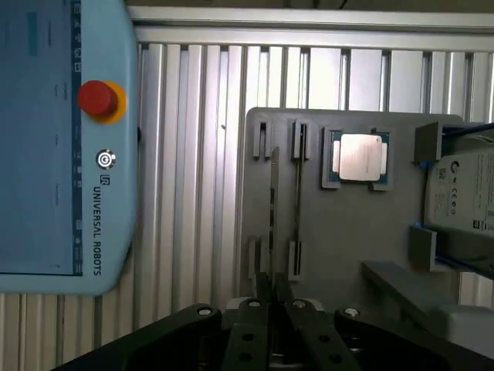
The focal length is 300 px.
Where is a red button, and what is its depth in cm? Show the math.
Position in the image: (96, 100)
Opposite edges: (78, 98), (116, 98)
Size in the image = 116 - 78 = 38 px
Physical size ≈ 3.0 cm
Distance from the camera = focal length * physical size / size in the image = 300 * 3.0 / 38 = 23.7 cm
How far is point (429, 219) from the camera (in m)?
0.274
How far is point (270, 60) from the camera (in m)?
0.301
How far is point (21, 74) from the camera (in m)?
0.273
